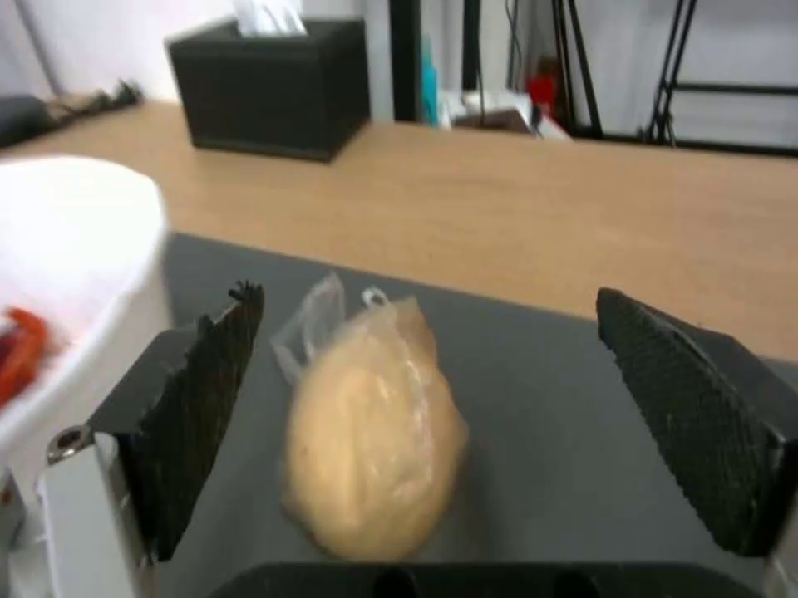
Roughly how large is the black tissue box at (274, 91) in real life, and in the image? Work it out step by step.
True size ≈ 22.0 cm
Edges: (181, 96), (367, 88)
Size in the image = sqrt((367 - 181)^2 + (96 - 88)^2) = 186 px
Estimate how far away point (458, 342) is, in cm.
24.0
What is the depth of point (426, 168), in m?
0.399
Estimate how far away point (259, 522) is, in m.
0.175
